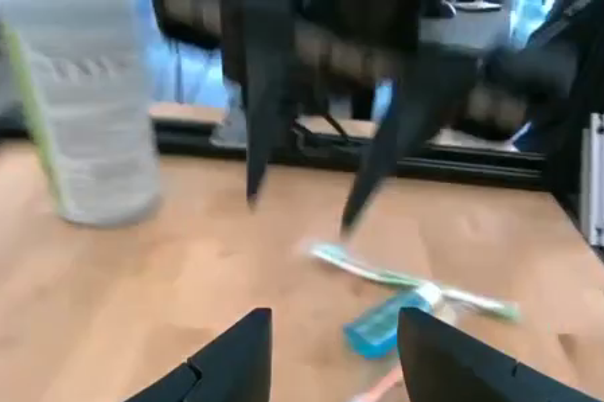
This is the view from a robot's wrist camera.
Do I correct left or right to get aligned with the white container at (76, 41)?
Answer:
The white container at (76, 41) lies to the gripper's left.
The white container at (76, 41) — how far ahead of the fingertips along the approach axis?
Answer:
Only counting the approach direction, the white container at (76, 41) is forward of the fingertip plane by 26.6 cm.
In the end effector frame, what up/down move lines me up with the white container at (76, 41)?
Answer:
Relative to where the jaws point in the wrist view, the white container at (76, 41) is 9.0 cm up.
